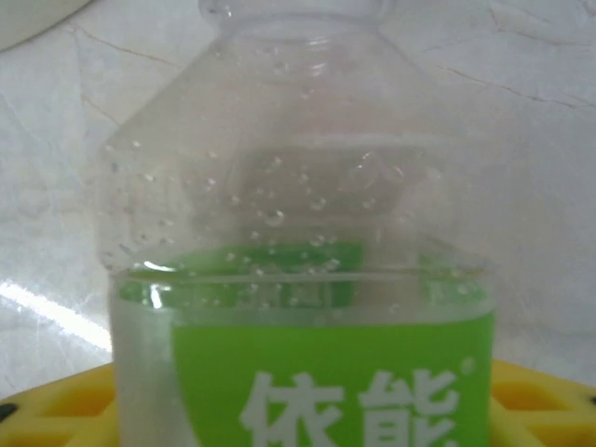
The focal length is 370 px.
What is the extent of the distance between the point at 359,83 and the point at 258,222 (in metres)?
0.044

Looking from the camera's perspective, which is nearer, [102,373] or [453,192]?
[102,373]

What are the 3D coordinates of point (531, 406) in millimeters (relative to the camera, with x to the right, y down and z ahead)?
(44, 33, 67)

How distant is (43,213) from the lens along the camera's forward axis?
0.102 meters

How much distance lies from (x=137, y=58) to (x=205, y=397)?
8.7 centimetres

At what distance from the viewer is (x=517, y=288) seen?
3.84 inches

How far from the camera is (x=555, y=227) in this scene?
0.095m

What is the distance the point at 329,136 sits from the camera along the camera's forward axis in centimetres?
9.5

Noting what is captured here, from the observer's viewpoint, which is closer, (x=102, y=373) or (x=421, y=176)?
(x=102, y=373)

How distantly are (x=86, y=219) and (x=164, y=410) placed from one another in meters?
0.071

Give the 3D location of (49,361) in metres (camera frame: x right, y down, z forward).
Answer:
(-0.072, 0.040, 0.107)

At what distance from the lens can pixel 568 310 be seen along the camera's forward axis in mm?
97

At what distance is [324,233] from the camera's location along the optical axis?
0.098 m

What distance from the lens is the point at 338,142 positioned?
9.5 centimetres

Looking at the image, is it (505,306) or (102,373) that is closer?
(102,373)

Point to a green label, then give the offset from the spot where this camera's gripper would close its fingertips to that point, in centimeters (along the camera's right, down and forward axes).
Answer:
(317,350), offset (0.2, -1.9, -4.5)

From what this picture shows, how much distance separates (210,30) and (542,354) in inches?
4.89

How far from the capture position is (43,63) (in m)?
0.097
